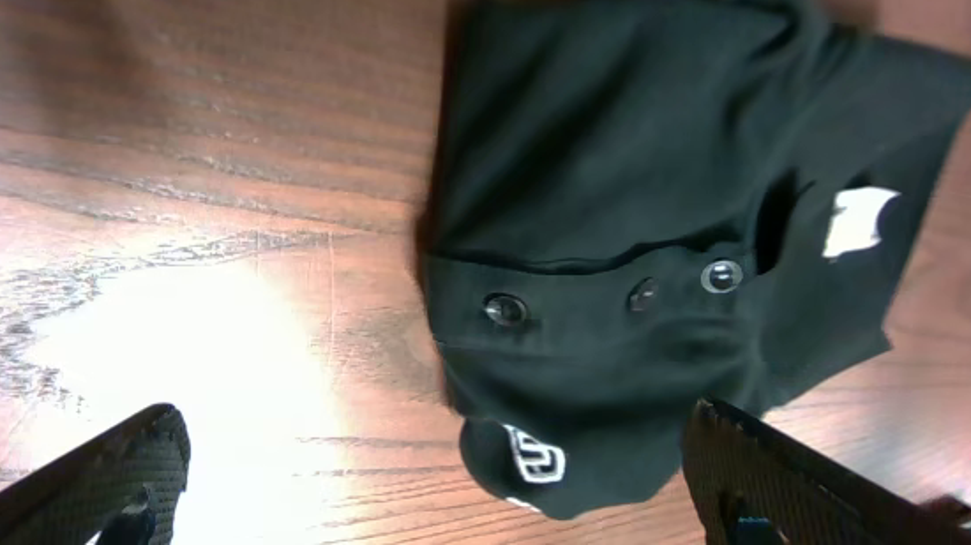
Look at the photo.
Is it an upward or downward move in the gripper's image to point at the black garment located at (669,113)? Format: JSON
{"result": "up"}
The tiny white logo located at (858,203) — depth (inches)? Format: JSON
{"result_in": 9.9}
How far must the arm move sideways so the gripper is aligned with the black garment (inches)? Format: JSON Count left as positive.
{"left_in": -2.8}
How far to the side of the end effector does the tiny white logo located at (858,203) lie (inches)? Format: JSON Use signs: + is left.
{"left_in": -7.4}
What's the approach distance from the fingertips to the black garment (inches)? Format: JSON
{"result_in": 4.0}
